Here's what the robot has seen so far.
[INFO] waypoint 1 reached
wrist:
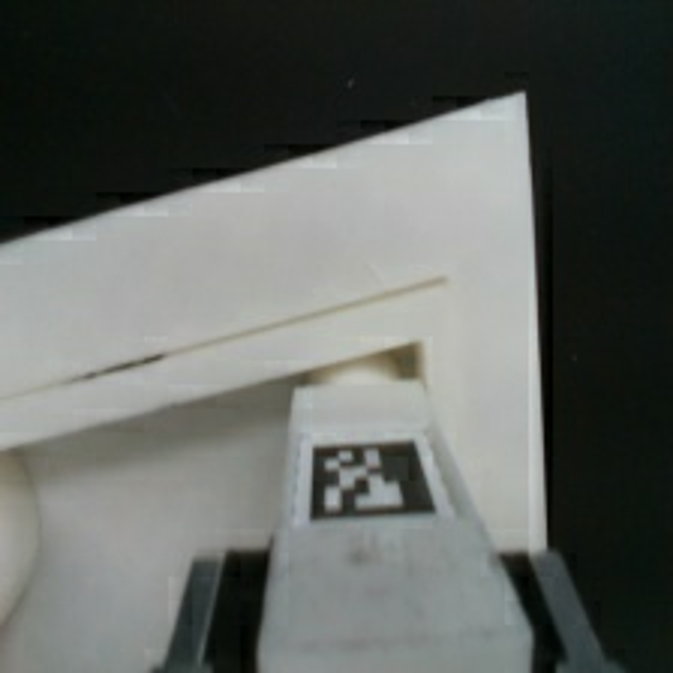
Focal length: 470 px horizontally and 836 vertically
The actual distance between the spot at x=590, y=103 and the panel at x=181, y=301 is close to 11.5 cm.
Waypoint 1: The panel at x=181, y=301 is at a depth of 11.3 cm.
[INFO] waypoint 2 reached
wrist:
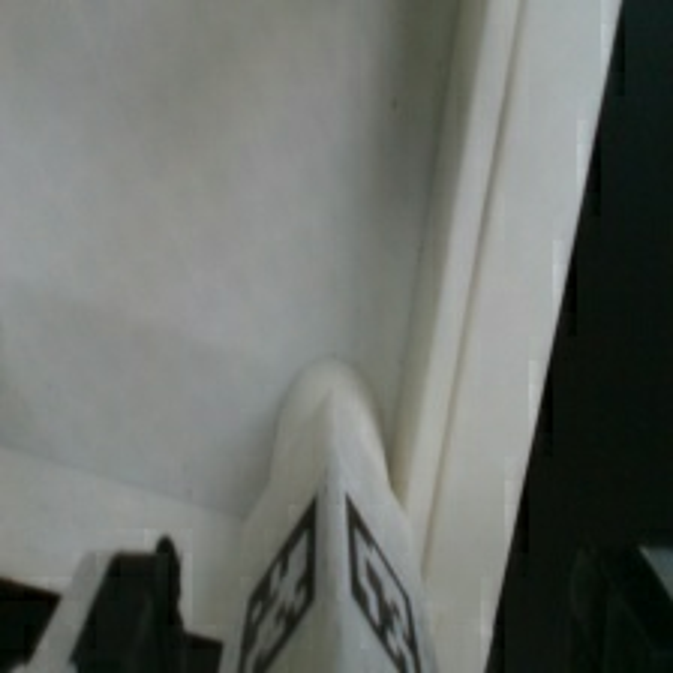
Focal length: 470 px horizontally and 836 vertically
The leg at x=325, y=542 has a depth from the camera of 8.5 cm.
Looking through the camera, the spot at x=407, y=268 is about 14.3 cm away.
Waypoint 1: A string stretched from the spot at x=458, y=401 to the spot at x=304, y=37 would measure 6.9 cm.
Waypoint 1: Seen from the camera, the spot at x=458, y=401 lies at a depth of 11.6 cm.
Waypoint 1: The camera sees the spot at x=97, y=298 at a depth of 11.3 cm.
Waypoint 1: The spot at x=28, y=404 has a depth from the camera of 11.7 cm.
